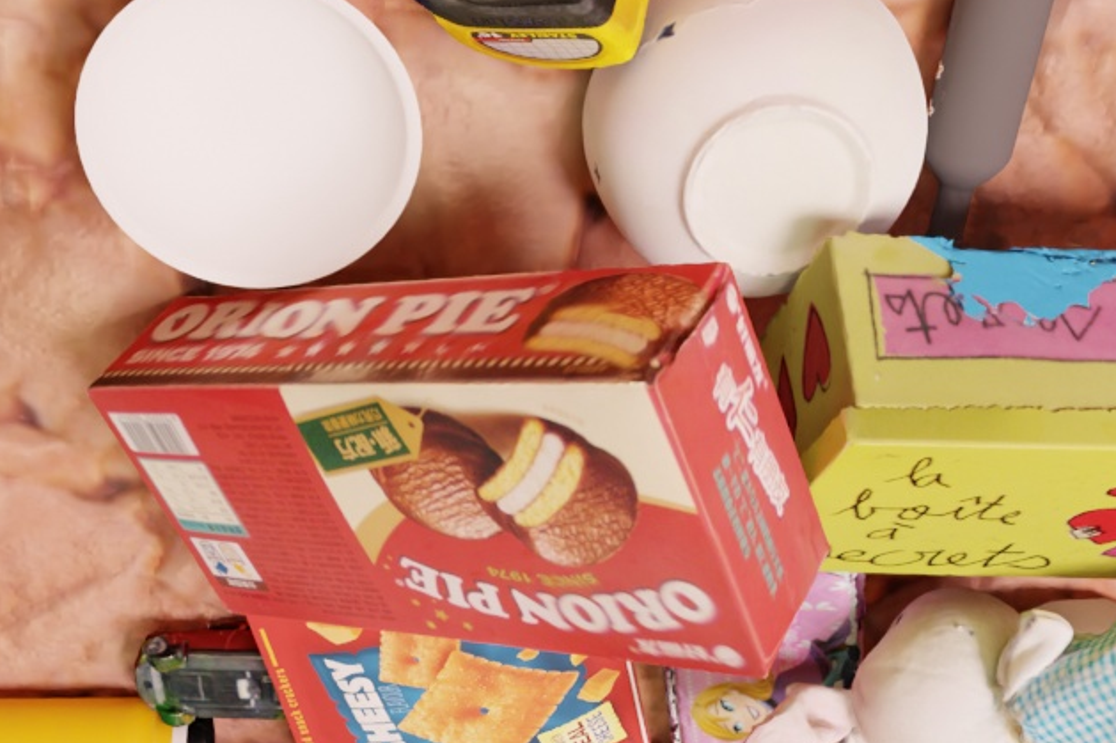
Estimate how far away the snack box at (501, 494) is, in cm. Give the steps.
Endpoints: (149, 490), (796, 452)
Actual size: about 21.6 cm
Apparent size = sqrt((796 - 149)^2 + (490 - 452)^2) = 648 px
Focal length: about 1630 px
Depth = focal length * actual size / apparent size = 1630 * 21.6 / 648 = 54.3 cm
